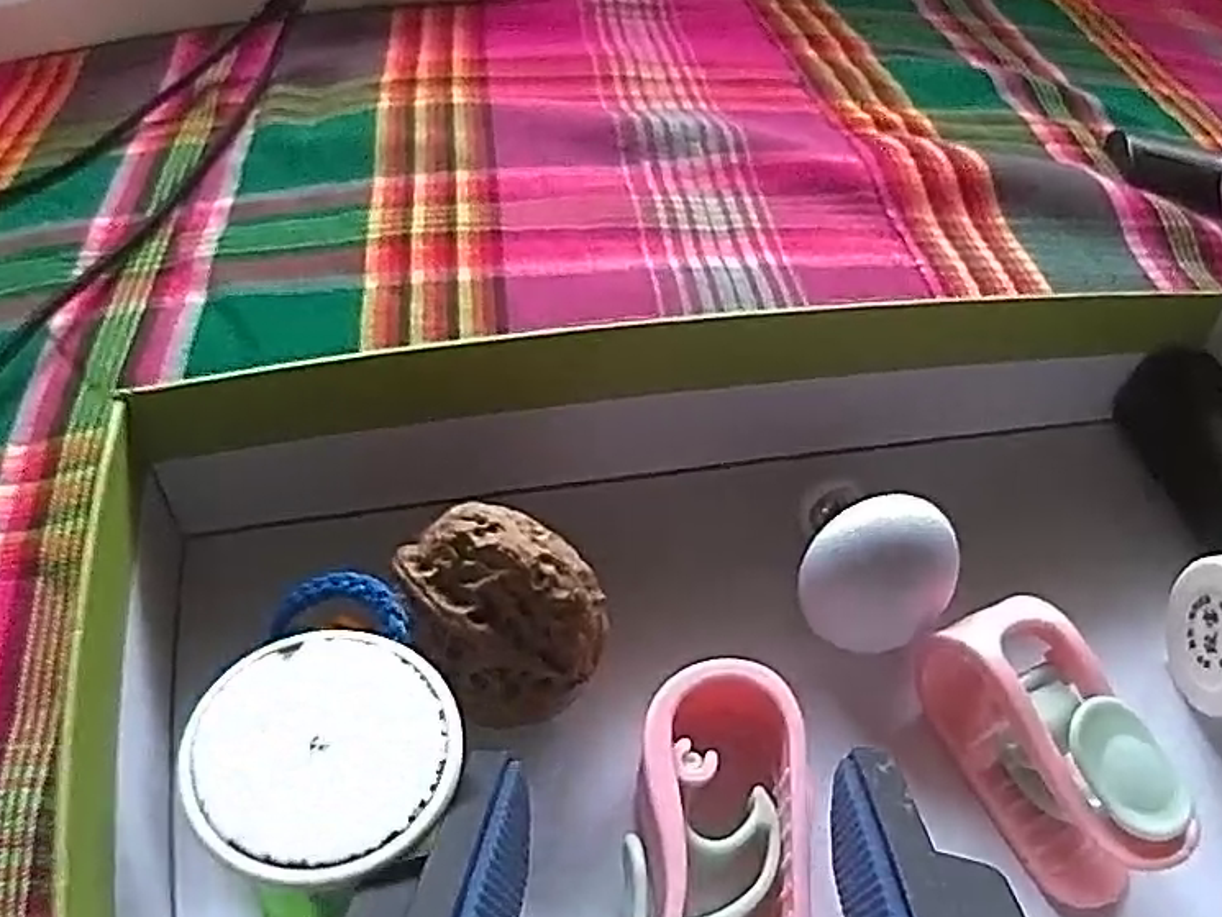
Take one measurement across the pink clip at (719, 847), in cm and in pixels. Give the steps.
Real size ≈ 2.3 cm
Opposite edges: (627, 846), (804, 848)
Apparent size = √((804 − 627)² + (848 − 846)²) = 177 px
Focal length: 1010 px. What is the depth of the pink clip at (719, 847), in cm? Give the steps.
Depth = focal length × real size / apparent size = 1010 × 2.3 / 177 = 13.1 cm
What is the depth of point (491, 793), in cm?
10.7
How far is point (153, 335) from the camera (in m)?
0.192
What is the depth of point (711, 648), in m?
0.158
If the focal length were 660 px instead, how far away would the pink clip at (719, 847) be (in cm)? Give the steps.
Depth = focal length × real size / apparent size = 660 × 2.3 / 177 = 8.6 cm
